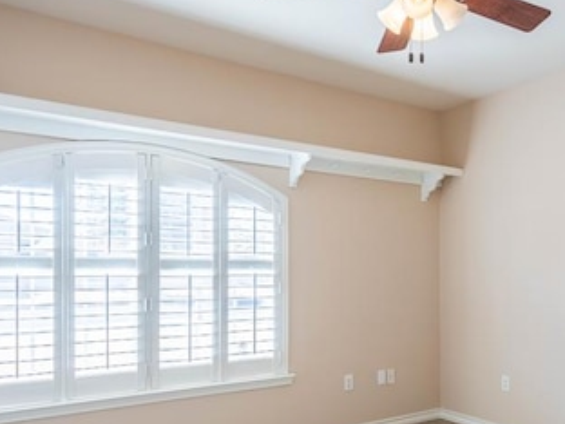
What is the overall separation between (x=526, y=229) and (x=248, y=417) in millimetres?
2501

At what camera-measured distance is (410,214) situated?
4.93 metres

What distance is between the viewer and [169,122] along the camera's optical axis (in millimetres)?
3906

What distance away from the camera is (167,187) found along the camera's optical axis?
13.2ft

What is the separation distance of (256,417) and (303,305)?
0.88 metres

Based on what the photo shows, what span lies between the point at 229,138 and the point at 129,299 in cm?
120

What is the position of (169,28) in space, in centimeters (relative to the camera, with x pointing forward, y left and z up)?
(385, 64, 109)

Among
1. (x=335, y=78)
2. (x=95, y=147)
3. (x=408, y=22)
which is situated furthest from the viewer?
(x=335, y=78)

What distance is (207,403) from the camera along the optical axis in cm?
400

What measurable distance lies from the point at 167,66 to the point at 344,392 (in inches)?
106

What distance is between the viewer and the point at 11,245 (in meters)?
3.60

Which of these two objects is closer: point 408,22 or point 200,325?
point 408,22

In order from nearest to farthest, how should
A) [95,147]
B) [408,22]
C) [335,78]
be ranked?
[408,22], [95,147], [335,78]

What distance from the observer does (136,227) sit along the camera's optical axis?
390 centimetres

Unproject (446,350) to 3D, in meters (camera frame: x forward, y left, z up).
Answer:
(4.91, -1.46, -1.24)

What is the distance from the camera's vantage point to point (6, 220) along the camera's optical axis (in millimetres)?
3611

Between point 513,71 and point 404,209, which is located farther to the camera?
point 404,209

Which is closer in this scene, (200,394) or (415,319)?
(200,394)

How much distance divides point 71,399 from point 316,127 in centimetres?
250

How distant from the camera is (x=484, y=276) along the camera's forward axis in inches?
180

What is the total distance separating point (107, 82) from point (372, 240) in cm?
218

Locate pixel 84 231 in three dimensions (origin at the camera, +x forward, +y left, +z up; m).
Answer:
(3.76, 1.14, -0.13)

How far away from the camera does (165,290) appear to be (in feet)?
12.9
